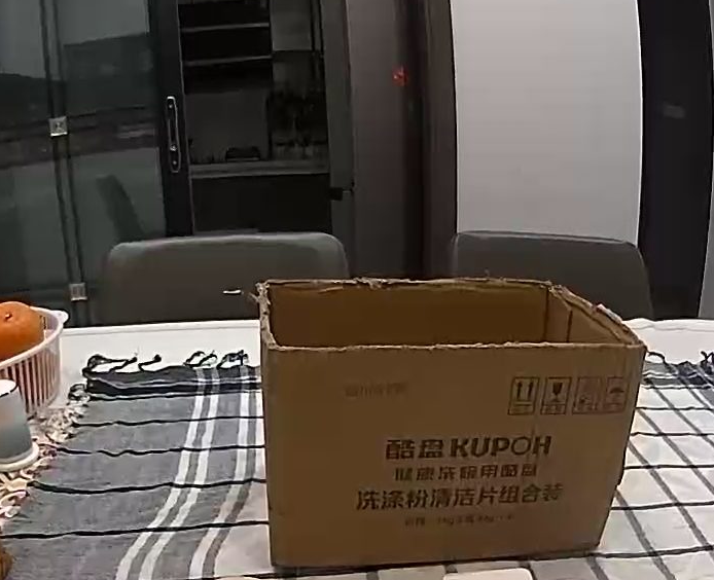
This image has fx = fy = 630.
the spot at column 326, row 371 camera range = 0.33 m
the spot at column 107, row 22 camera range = 1.59 m
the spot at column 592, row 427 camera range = 0.36 m
